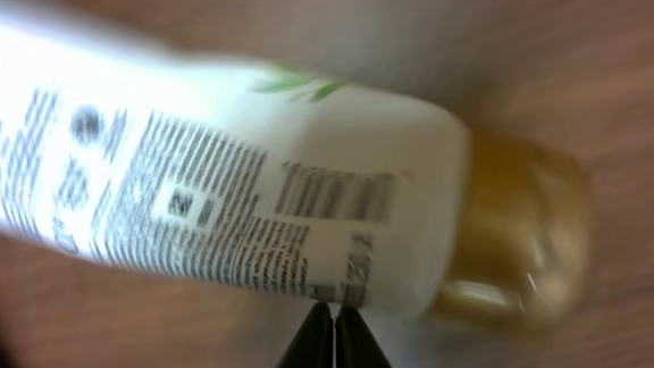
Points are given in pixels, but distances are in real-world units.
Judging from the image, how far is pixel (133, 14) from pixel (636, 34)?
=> That's roughly 0.152 m.
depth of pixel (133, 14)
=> I'd say 0.116 m.
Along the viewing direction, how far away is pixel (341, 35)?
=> About 0.112 m.
